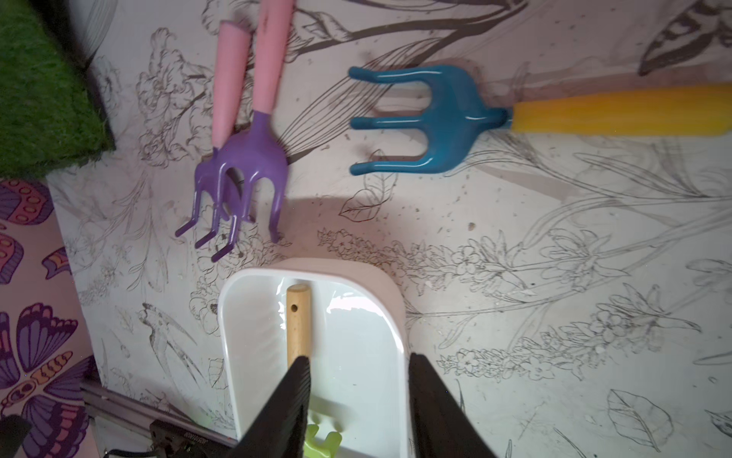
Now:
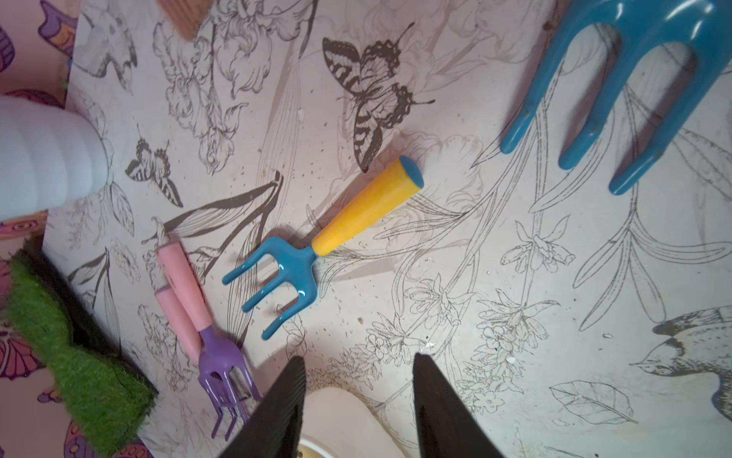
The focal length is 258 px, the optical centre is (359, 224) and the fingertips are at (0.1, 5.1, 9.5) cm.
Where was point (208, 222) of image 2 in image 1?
out of view
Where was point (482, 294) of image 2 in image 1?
[635, 281]
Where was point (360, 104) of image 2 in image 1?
out of view
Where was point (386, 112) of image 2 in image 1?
out of view
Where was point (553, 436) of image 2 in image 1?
[571, 425]
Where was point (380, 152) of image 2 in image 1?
[683, 65]
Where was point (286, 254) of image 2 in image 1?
[454, 100]
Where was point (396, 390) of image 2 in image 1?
[447, 310]
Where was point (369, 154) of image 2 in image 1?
[667, 57]
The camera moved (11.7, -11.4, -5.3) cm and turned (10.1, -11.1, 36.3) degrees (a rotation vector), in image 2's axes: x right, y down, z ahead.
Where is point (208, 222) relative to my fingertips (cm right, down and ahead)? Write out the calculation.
Same point in image 1: out of view, so can't triangulate
Estimated depth ≈ 28.1 cm
Right of the camera = (x - centre x) * depth / focal length = (208 - 359) * 28.1 / 258 = -16.4 cm
Down from the camera = (y - centre y) * depth / focal length = (222 - 224) * 28.1 / 258 = -0.2 cm
Offset = (right, down, depth) - fingertips = (-16.4, -0.2, 28.1) - (0.1, 5.1, 9.5) = (-16.5, -5.3, 18.6) cm
Between the fingers? no
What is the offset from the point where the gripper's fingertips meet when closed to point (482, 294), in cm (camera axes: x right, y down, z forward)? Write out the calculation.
Same point in image 1: (635, 281)
Lens distortion: small
Without the rotation = (635, 281) rotated by (-10.1, 11.1, -36.3) degrees = (755, 104)
Shift in x = 755 - 482 = 273 px
Pixels from centre = 755 - 359 = 396 px
Depth = (focal length * move right - pixels from centre * move ahead) / shift = (258 * 11.7 - 396 * (-5.3)) / 273 = (3018.6 - (-2098.8)) / 273 = 5117.4 / 273 = 18.7 cm
Right of the camera ≈ 9.0 cm
Down from the camera ≈ 4.8 cm
Offset = (right, down, depth) - fingertips = (9.0, 4.8, 18.7) - (0.1, 5.1, 9.5) = (8.9, -0.3, 9.2) cm
Between the fingers? no
